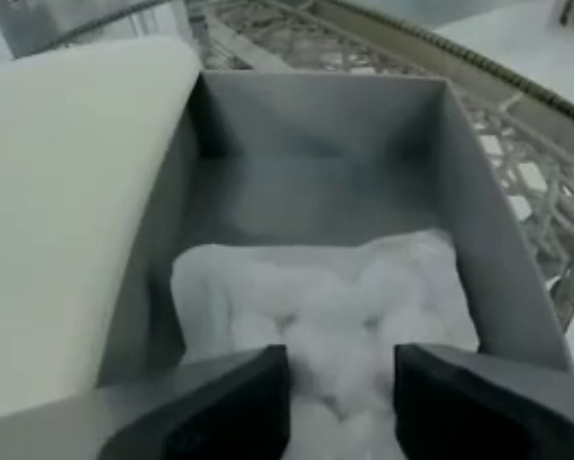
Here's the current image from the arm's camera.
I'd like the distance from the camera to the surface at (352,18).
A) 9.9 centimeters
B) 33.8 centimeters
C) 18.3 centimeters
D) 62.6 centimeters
B
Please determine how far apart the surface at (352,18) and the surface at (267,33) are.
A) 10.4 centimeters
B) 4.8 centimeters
A
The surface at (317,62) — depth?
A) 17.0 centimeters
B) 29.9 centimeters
B
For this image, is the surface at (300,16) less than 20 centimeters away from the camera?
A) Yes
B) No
B
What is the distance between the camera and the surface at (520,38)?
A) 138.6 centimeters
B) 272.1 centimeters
A
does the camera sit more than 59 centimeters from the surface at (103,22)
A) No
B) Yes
A
